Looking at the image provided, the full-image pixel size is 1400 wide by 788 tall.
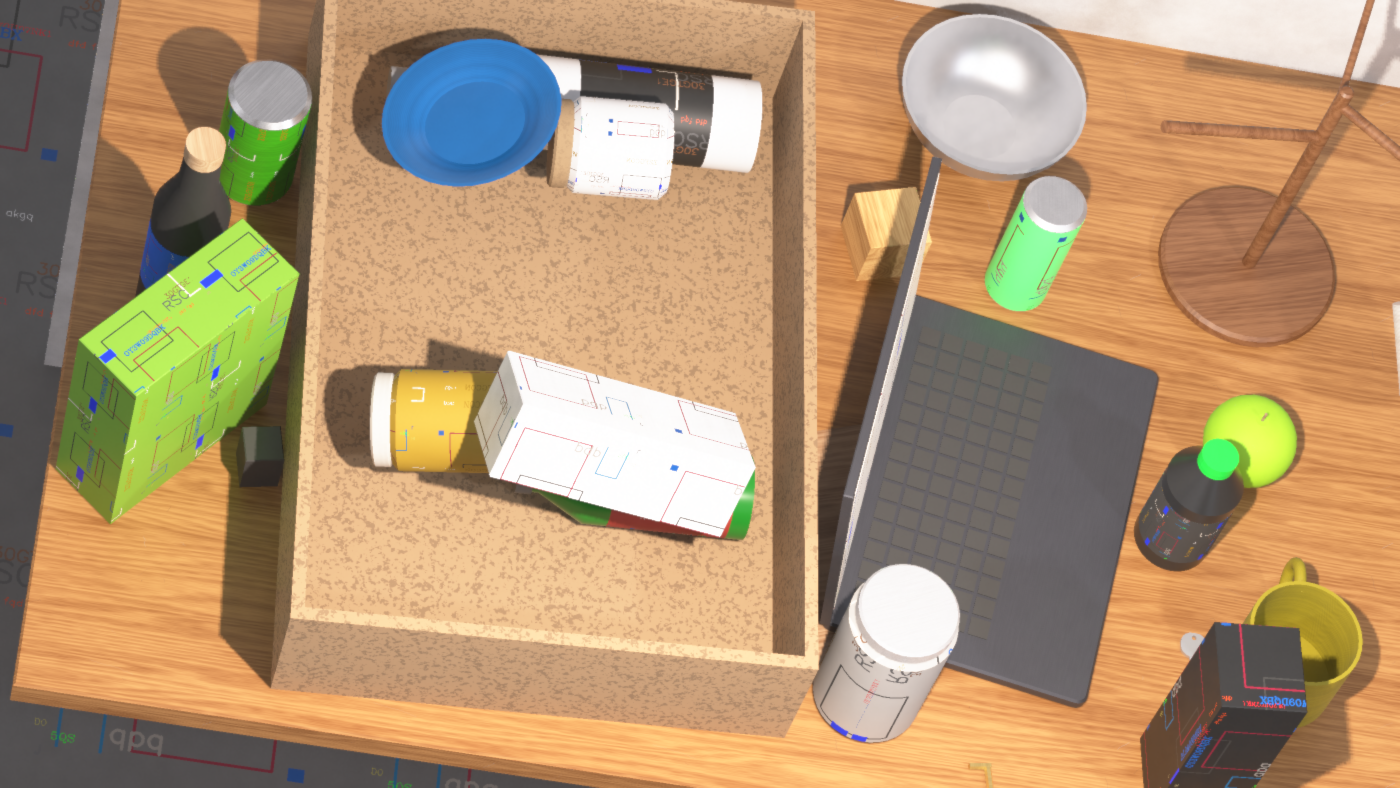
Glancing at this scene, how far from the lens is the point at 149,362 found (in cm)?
358.6

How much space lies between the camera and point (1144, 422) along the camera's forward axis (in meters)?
3.96

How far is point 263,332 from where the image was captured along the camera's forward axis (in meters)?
3.69

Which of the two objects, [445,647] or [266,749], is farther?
[266,749]

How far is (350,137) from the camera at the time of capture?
395.6 centimetres

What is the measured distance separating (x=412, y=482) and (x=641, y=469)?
23.2cm

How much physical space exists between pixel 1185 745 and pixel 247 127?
34.38 inches

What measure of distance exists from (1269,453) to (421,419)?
0.70 m

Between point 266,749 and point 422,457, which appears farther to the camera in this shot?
point 266,749

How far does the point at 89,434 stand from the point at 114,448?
0.03m

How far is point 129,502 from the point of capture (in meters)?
3.74

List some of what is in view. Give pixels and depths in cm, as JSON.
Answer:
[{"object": "bowl", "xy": [992, 97], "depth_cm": 410.2}, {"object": "box", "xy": [613, 444], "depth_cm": 364.8}]

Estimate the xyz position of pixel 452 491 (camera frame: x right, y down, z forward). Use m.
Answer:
(-0.194, 0.076, 3.813)

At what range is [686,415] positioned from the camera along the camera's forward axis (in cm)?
370.9

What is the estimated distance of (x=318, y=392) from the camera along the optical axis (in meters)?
3.83

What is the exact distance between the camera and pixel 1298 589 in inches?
151.31

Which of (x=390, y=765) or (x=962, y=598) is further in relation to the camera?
(x=390, y=765)

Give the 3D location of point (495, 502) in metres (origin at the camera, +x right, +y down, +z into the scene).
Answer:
(-0.160, 0.085, 3.816)
